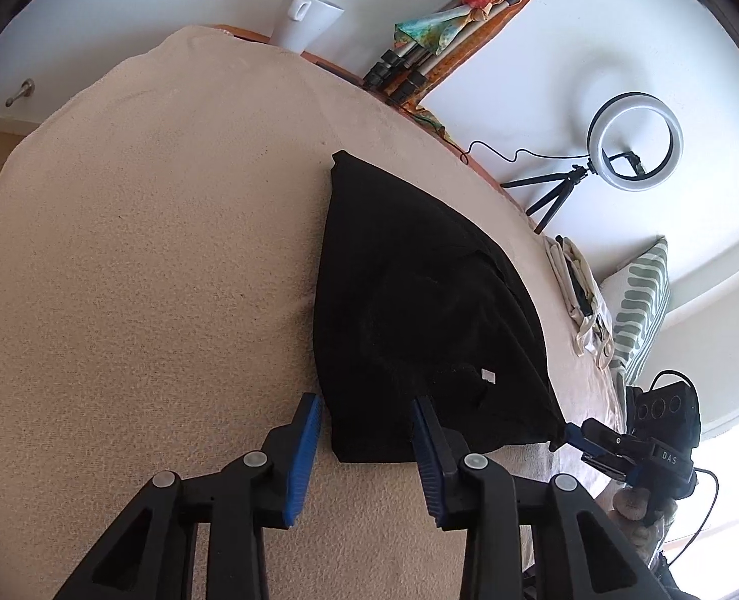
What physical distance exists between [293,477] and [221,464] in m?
0.054

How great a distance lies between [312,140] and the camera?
23.1 centimetres

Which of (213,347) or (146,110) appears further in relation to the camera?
(146,110)

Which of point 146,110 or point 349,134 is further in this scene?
point 349,134

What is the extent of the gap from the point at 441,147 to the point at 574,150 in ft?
1.205

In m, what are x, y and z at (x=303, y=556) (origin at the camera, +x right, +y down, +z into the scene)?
(-0.028, 0.109, 0.096)

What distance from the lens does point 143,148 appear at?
0.131 meters

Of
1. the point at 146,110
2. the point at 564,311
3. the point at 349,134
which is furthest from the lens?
the point at 564,311

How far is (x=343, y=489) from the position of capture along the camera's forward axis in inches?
4.84

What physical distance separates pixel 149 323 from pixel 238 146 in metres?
0.136

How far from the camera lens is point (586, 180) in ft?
1.918

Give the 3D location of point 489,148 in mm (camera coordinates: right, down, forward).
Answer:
(246, -314, 551)

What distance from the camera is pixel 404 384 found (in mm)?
140

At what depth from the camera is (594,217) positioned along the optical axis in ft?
2.255

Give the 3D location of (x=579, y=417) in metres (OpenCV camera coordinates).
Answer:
(0.307, 0.164, 0.350)

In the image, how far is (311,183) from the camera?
203 millimetres

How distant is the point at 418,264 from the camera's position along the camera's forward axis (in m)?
0.181

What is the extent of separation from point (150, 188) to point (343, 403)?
0.149 meters

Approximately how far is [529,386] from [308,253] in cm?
17.4

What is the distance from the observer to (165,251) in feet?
0.396

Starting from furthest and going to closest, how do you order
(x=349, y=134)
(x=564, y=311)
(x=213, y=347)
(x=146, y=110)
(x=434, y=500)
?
1. (x=564, y=311)
2. (x=349, y=134)
3. (x=146, y=110)
4. (x=213, y=347)
5. (x=434, y=500)

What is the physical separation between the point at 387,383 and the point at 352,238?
0.281 ft

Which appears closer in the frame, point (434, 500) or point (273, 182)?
point (434, 500)
